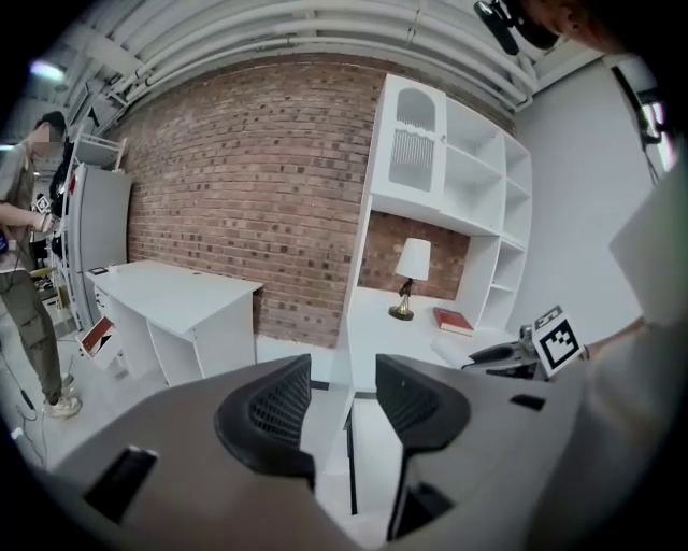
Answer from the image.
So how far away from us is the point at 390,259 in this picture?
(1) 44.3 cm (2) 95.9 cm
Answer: (2)
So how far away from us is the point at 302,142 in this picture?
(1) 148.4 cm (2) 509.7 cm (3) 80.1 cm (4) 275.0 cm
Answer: (3)
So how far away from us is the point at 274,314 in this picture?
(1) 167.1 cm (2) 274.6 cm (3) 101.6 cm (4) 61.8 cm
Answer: (3)
